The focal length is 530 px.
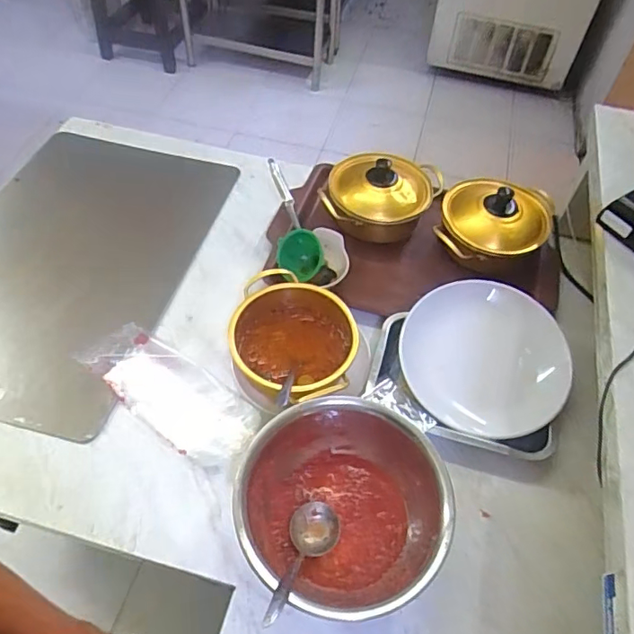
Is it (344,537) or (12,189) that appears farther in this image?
(12,189)

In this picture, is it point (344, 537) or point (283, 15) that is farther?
point (283, 15)

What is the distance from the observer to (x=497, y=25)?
2.247 m

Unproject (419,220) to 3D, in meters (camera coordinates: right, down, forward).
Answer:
(0.175, -0.164, 0.896)

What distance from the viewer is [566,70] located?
2.258 metres

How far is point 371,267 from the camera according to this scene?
894mm

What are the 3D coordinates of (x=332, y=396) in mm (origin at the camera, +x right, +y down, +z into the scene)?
(20, 98, 651)

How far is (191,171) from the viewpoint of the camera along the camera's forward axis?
1.057 meters

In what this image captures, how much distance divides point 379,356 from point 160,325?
0.328m

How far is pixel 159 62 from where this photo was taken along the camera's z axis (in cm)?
248.0

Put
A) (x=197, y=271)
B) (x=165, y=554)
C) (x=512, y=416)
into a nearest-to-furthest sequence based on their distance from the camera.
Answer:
(x=165, y=554), (x=512, y=416), (x=197, y=271)

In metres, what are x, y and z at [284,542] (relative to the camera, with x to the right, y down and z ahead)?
(-0.038, 0.265, 0.618)

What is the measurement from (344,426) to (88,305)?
0.464m

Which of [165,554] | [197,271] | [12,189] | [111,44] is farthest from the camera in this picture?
[111,44]

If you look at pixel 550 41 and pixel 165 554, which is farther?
pixel 550 41

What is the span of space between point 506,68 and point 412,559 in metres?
2.354

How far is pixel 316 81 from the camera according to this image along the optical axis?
2403 millimetres

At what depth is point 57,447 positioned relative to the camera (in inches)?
27.07

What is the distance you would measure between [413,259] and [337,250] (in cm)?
13.6

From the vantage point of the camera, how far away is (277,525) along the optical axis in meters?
0.628

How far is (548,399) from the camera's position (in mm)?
679

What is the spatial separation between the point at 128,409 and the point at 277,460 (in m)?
0.227

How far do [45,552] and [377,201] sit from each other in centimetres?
68.7
